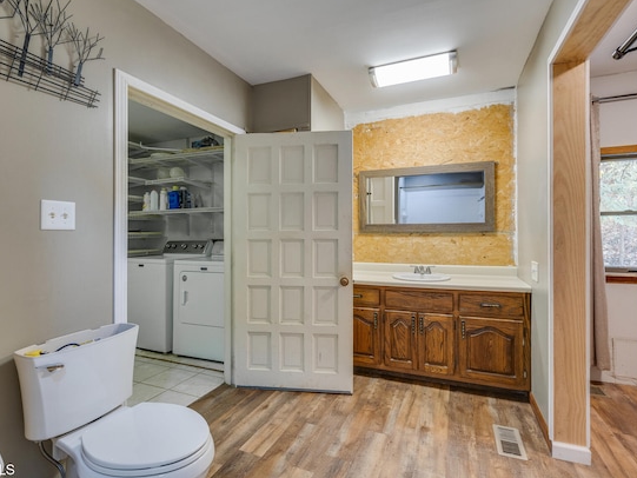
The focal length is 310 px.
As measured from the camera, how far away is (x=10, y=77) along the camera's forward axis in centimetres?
122

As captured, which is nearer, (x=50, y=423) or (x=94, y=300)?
(x=50, y=423)

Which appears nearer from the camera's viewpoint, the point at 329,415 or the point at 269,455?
the point at 269,455

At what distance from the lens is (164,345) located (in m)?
3.04

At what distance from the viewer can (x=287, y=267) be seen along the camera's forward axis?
235 cm

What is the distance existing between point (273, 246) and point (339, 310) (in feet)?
2.25

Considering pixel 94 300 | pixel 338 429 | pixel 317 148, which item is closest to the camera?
pixel 94 300

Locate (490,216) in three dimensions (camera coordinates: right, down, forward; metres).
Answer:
(1.52, -0.20, 2.66)

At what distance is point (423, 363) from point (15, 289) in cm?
241

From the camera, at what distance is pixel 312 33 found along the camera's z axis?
6.31 feet

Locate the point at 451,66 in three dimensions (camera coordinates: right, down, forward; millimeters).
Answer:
(970, -1252, 2198)

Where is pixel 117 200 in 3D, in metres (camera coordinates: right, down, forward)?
(-1.00, -0.19, 1.57)

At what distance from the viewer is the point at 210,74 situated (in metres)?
2.16

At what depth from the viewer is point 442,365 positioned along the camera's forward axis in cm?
230

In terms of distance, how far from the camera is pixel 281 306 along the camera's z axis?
7.71 ft

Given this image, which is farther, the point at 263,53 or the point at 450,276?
the point at 450,276

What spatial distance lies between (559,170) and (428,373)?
1662mm

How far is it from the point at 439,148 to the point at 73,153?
2.69 meters

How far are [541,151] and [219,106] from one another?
7.01 feet

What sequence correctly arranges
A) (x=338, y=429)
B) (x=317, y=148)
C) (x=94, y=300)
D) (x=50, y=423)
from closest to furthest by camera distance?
(x=50, y=423), (x=94, y=300), (x=338, y=429), (x=317, y=148)

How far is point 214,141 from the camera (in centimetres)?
332

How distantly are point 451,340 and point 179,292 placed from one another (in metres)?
2.45

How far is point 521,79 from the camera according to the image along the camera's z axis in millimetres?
2361
